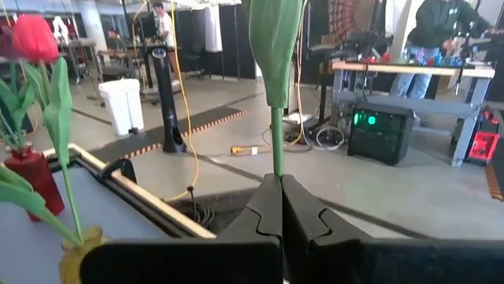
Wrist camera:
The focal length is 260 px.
### If you measured the leaf @ (58, 109) with a tape, what would you get along its longest side? Round it.
At its longest, the leaf @ (58, 109) measures roughly 0.09 m.

### Estimate the true distance between the green stem @ (64, 166) and the leaf @ (58, 109). Round it.
The 3D distance between the green stem @ (64, 166) and the leaf @ (58, 109) comes to 0.06 m.

### Give the depth of the leaf @ (58, 109) relative to the camera. Round it.
In camera coordinates, the leaf @ (58, 109) has a depth of 0.25 m.

